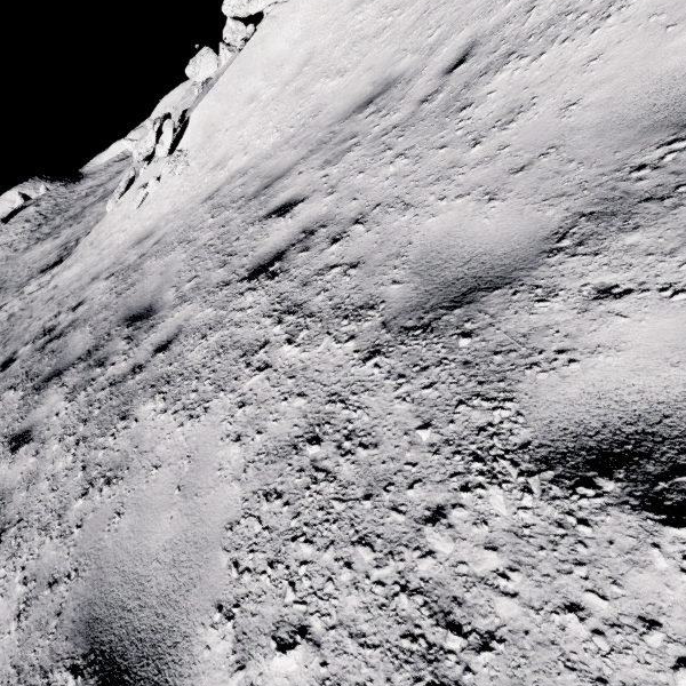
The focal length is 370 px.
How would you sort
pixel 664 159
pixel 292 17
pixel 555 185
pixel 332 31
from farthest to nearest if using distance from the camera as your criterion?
1. pixel 292 17
2. pixel 332 31
3. pixel 555 185
4. pixel 664 159

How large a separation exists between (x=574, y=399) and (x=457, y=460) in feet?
1.65

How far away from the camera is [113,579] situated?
85.4 inches

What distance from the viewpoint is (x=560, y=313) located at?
1.64m

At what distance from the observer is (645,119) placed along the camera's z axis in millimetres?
2051

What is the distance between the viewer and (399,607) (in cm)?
129

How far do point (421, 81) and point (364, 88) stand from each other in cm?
136

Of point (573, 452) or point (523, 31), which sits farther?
point (523, 31)

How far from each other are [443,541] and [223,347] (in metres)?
2.38

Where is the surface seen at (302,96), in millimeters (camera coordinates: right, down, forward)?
(-695, -4236, 6393)

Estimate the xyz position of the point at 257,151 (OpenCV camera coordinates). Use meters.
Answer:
(-1.55, -3.49, 6.77)

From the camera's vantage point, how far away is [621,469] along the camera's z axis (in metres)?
1.19

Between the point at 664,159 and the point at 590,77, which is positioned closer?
the point at 664,159

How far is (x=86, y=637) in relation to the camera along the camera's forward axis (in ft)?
6.59

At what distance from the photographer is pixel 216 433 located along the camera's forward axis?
2.47 metres

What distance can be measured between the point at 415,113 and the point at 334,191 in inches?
45.9

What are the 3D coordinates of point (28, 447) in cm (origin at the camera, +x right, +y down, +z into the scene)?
(-351, 117, 409)

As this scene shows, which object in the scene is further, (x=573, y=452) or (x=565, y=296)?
(x=565, y=296)

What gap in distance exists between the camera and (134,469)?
2.76 m

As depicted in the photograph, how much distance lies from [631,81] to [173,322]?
431 cm

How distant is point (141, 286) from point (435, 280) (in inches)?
202

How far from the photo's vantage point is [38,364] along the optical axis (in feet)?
19.9

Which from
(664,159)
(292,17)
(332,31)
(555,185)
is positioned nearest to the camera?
(664,159)
